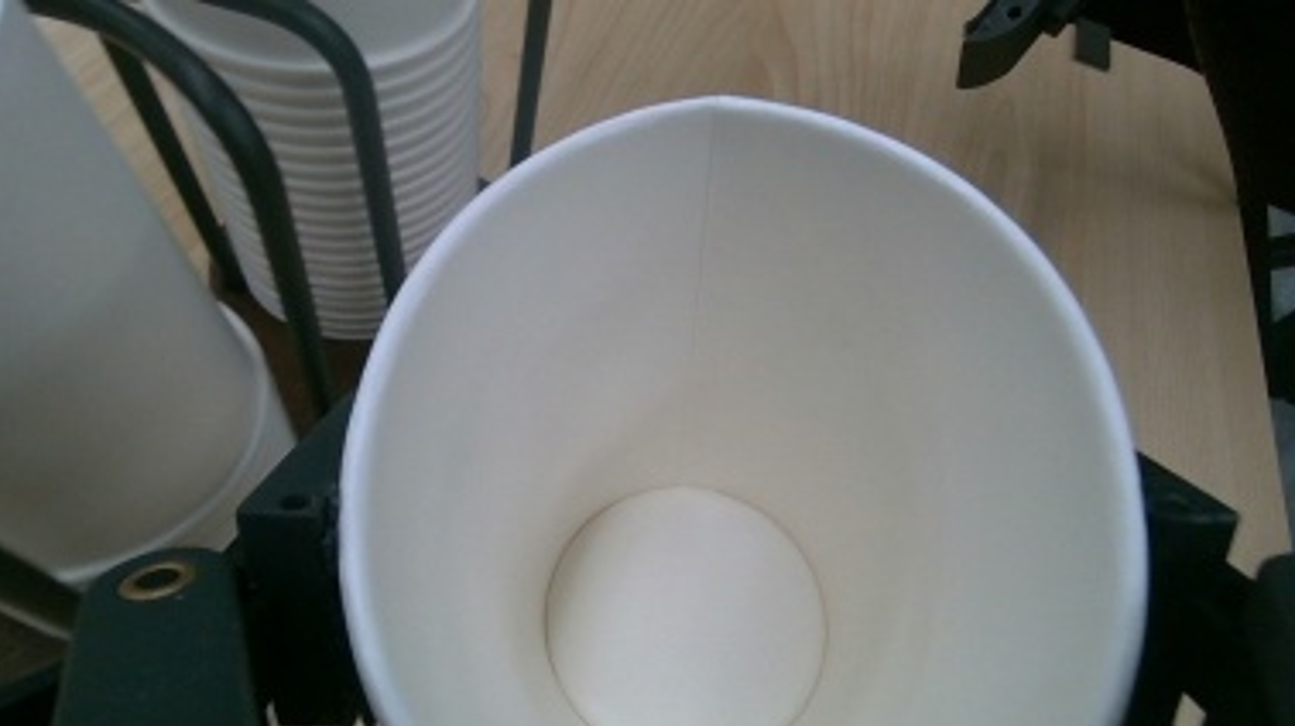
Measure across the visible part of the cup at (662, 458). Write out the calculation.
True span ~ 6.6 cm
Opposite edges: (347, 458), (1132, 458)
Span in pixels = 1132 - 347 = 785 px
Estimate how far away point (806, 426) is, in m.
0.10
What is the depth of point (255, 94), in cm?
16.1
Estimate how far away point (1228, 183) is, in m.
0.38
